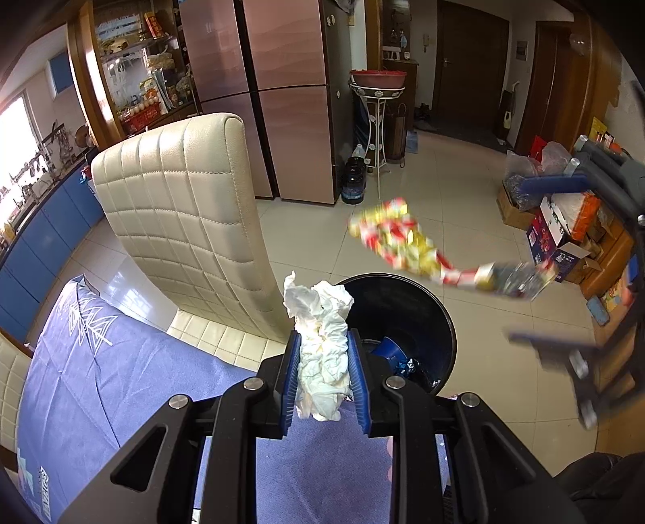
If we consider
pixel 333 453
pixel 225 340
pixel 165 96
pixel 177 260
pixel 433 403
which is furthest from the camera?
pixel 165 96

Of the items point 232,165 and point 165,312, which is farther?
point 165,312

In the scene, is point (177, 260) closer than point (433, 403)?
No

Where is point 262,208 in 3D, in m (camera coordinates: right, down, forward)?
(-0.419, -0.459, 1.637)

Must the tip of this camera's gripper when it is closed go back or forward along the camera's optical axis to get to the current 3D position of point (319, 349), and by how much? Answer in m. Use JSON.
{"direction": "back", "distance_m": 0.022}

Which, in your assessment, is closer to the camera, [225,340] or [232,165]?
[232,165]

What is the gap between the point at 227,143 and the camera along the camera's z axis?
0.711 ft

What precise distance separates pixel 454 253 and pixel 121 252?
8.182 ft

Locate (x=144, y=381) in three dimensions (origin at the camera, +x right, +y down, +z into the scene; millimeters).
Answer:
(-227, 136, 233)

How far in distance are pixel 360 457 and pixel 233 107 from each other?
159.0 centimetres

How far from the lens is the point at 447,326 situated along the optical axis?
33.2 cm

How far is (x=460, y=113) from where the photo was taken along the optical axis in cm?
257.2

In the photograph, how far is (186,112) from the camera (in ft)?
4.327

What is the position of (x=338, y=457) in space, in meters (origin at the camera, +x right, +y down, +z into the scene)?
(0.015, 0.169, 0.184)

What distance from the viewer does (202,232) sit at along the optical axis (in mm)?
312

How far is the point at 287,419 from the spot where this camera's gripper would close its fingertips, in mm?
60

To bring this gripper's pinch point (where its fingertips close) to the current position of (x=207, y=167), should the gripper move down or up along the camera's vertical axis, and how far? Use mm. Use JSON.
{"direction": "up", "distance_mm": 151}

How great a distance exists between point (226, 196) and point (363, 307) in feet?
1.017

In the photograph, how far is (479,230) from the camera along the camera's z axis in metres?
1.390

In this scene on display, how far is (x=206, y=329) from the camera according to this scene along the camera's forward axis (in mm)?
615

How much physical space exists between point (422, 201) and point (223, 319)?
1517 millimetres

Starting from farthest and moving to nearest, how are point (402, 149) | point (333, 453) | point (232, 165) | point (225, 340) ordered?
point (402, 149) → point (225, 340) → point (232, 165) → point (333, 453)

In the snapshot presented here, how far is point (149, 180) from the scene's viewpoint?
0.286 m

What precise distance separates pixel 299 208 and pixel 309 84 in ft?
2.687

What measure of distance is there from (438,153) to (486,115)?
1.601 meters

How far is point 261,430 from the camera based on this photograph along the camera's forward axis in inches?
2.57

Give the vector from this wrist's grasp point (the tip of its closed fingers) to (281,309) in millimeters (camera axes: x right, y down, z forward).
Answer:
(-76, 30, 324)
